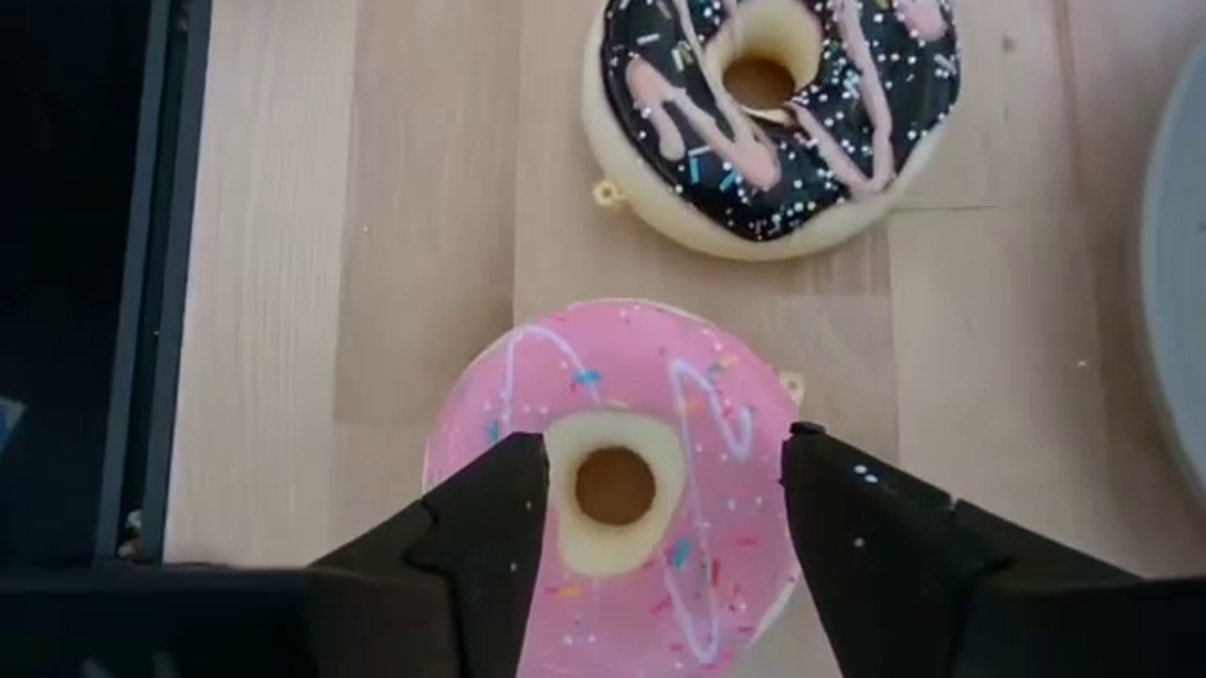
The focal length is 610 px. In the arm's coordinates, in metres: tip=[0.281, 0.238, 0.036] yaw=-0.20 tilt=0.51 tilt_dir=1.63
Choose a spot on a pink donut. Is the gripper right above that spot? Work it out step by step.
Pink donut: pixel (641, 479)
Where the gripper would land: (667, 443)
Gap right in the image ≈ -0.005 m
Gap up in the image ≈ -0.008 m
Image right, in the arm's axes = (cos(yaw), sin(yaw)) = (cos(-0.20), sin(-0.20)) = (0.980, -0.199)
Image up, in the arm's axes = (-sin(yaw), cos(yaw)) = (0.199, 0.980)
Move = gap right × image right + gap up × image up = -0.005 × (0.980, -0.199) + (-0.008) × (0.199, 0.980) = (-0.006, -0.007) m
Goal = tip + move = (0.281, 0.238) + (-0.006, -0.007) = (0.275, 0.231) m
Distance to move = √((-0.006)² + (-0.007)²) = 0.009 m
Lined up (within 0.02 m)? 0.009 < 0.02, so yes
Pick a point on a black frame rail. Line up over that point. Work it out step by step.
Black frame rail: pixel (153, 283)
Where the gripper would land: (667, 443)
Gap right in the image ≈ -0.142 m
Gap up in the image ≈ 0.042 m
Image right, in the arm's axes = (cos(yaw), sin(yaw)) = (cos(-0.20), sin(-0.20)) = (0.980, -0.199)
Image up, in the arm's axes = (-sin(yaw), cos(yaw)) = (0.199, 0.980)
Move = gap right × image right + gap up × image up = -0.142 × (0.980, -0.199) + 0.042 × (0.199, 0.980) = (-0.131, 0.069) m
Goal = tip + move = (0.281, 0.238) + (-0.131, 0.069) = (0.150, 0.307) m
Distance to move = √((-0.131)² + 0.069²) = 0.148 m
Lined up before moving (within 0.02 m)? 0.148 ≥ 0.02, so no
